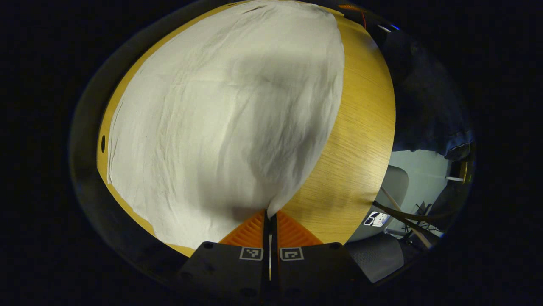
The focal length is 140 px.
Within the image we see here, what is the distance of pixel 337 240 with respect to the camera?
0.13m

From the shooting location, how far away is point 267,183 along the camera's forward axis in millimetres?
127

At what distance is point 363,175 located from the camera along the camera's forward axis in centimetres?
12.2

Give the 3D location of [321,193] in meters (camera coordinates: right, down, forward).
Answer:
(0.051, 0.044, 0.126)

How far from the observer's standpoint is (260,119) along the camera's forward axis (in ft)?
0.39

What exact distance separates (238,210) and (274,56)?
19.1 cm

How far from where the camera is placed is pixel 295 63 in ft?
0.35

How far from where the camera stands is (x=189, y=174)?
0.423 ft

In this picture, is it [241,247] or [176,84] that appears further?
[176,84]

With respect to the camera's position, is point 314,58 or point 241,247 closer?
point 241,247

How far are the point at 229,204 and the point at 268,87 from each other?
14.0 cm

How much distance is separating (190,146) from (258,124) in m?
0.08

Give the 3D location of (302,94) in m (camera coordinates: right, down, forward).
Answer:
(0.029, -0.065, 0.113)

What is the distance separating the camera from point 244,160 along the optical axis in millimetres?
124

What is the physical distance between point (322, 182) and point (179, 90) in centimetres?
19.7

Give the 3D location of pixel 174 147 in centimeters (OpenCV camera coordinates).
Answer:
(-10.9, -1.0, 12.4)

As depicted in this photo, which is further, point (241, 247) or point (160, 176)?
point (160, 176)

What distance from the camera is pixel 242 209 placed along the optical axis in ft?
0.43

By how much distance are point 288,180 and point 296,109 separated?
2.95 inches

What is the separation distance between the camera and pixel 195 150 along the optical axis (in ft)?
0.41

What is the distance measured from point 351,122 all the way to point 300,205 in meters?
0.11
